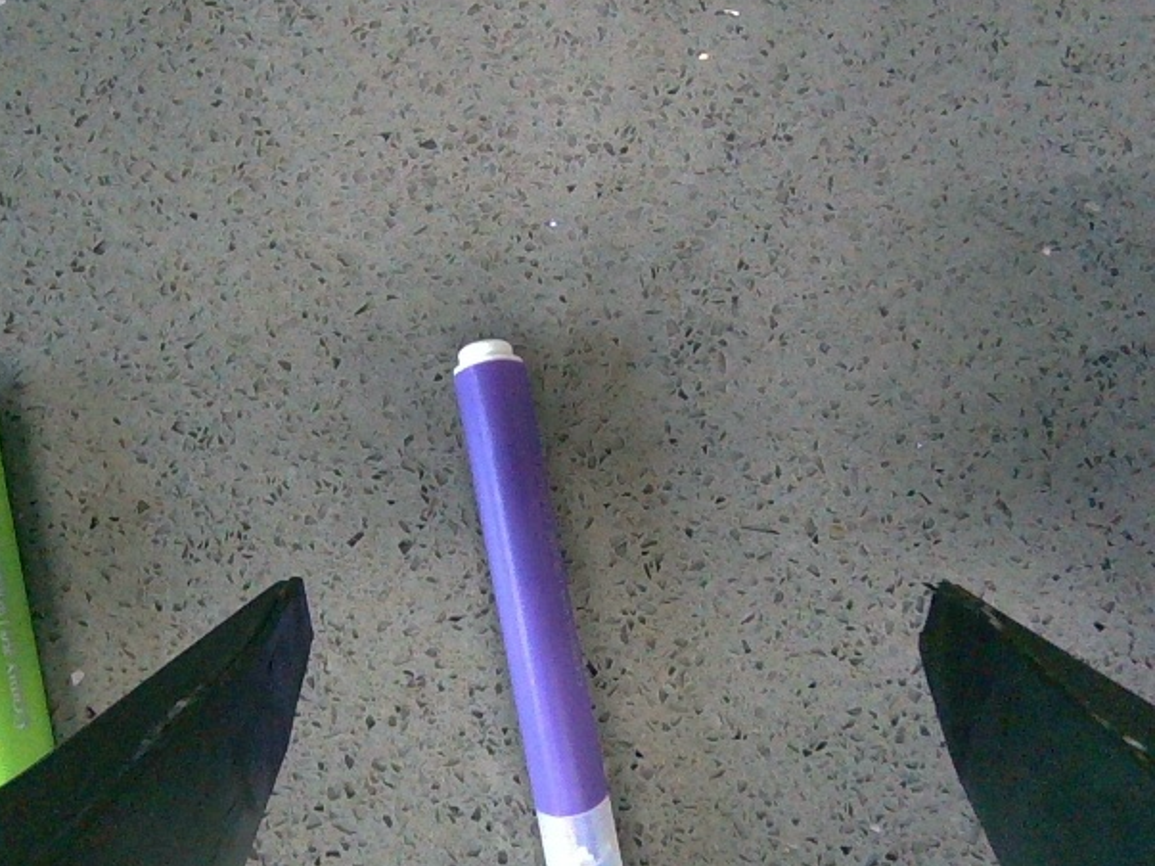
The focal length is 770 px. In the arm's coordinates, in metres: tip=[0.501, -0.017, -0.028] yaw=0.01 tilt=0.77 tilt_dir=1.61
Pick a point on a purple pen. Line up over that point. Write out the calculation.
Purple pen: pixel (533, 615)
Where the gripper would land: (585, 624)
Gap right in the picture ≈ -0.011 m
Gap up in the picture ≈ 0.001 m
Picture right, in the arm's axes = (cos(yaw), sin(yaw)) = (cos(0.01), sin(0.01)) = (1.000, 0.010)
Picture up, in the arm's axes = (-sin(yaw), cos(yaw)) = (-0.010, 1.000)
Move = gap right × picture right + gap up × picture up = -0.011 × (1.000, 0.010) + 0.001 × (-0.010, 1.000) = (-0.011, 0.001) m
Goal = tip + move = (0.501, -0.017) + (-0.011, 0.001) = (0.490, -0.016) m
Length of the move = √((-0.011)² + 0.001²) = 0.011 m
Lined up before moving (within 0.02 m)? 0.011 < 0.02, so yes
